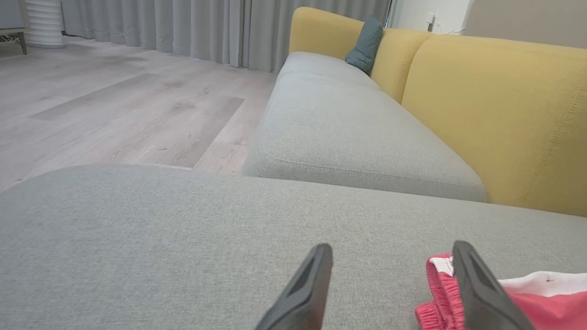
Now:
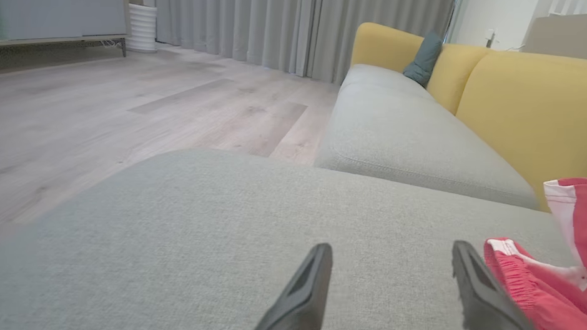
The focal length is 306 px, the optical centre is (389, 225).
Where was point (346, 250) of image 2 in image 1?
[259, 287]
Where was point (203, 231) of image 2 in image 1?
[64, 285]
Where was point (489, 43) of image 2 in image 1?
[430, 27]
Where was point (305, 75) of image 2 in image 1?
[241, 66]
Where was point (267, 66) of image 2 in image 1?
[197, 57]
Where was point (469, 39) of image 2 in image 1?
[410, 22]
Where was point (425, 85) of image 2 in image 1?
[369, 73]
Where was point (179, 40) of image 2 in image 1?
[92, 33]
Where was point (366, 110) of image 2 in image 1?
[302, 103]
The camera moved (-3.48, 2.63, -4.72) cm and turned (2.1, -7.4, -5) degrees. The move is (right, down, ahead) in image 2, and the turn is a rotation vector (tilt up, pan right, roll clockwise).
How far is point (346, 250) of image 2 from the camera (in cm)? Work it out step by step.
Same point in image 1: (259, 287)
Lens distortion: small
Without the rotation = (259, 287) rotated by (-2.1, 7.4, 5) degrees = (298, 286)
Parallax in x = 298 − 346 = -48 px
Pixels from centre = 298 − 389 = -91 px
Depth = (focal length × move right − pixels from centre × move ahead) ÷ parallax = (306 × (-3.48) − (-91) × (-4.72)) ÷ (-48) = (-1064.88 − 429.52) ÷ (-48) = -1494.4 ÷ (-48) = 31.1 cm
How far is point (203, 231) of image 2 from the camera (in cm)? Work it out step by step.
Same point in image 1: (64, 285)
Lens distortion: too large to triangulate
Depth ≈ 28.3 cm
